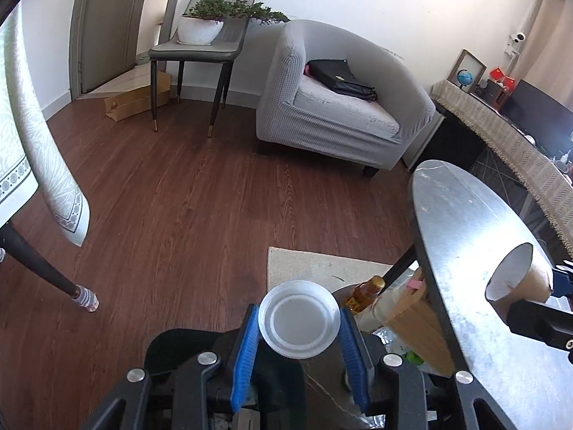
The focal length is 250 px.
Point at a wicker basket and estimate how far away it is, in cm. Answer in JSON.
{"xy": [409, 320], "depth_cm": 29.4}
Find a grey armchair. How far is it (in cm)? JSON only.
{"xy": [342, 106], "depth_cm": 86.2}
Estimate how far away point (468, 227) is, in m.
0.227
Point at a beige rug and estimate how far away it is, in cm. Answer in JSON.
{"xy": [300, 264], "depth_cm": 78.9}
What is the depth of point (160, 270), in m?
0.627
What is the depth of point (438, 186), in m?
0.260
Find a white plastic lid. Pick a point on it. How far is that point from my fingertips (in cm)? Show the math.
Where the fingertips would meet: pixel (298, 313), depth ≈ 13.1 cm
White plastic lid: pixel (298, 319), depth ≈ 11.9 cm
Forward = object depth − fingertip depth = 11.9 − 13.1 = -1.2 cm
Right of the fingertips ≈ 0.0 cm
Down from the fingertips ≈ 0.0 cm
Distance = √(forward² + right² + down²) = √((-1.2)² + 0.0² + 0.0²) = 1.2 cm
